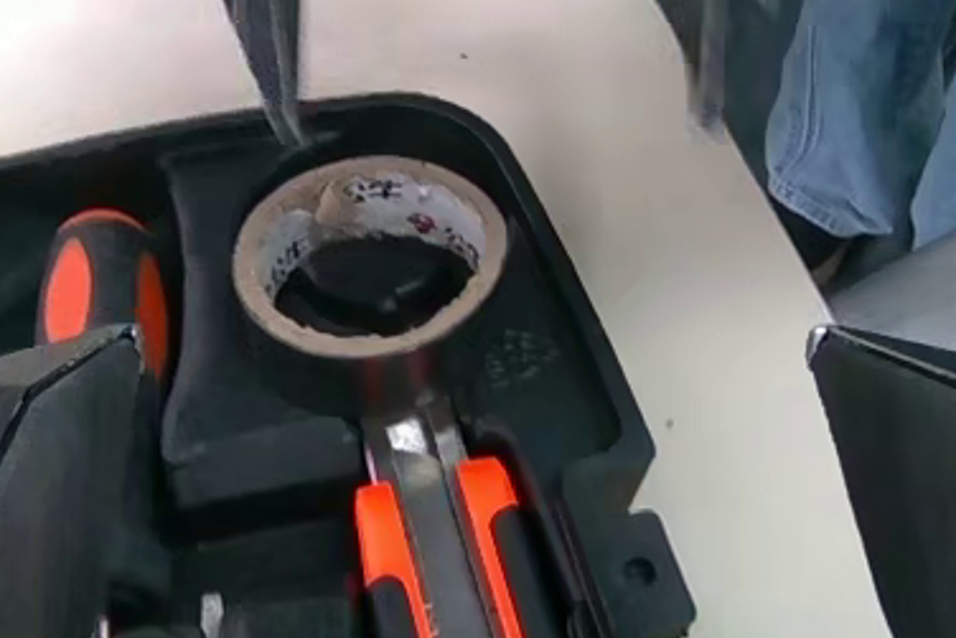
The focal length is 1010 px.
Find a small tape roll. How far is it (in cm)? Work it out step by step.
Location: (375, 194)
Opposite edges: (235, 283), (497, 283)
Size in the image = 497 - 235 = 262 px
Actual size: about 5.0 cm
Depth = focal length * actual size / size in the image = 1010 * 5.0 / 262 = 19.3 cm
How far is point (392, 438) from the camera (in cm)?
18.4
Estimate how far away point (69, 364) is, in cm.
8.5
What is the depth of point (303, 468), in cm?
18.3
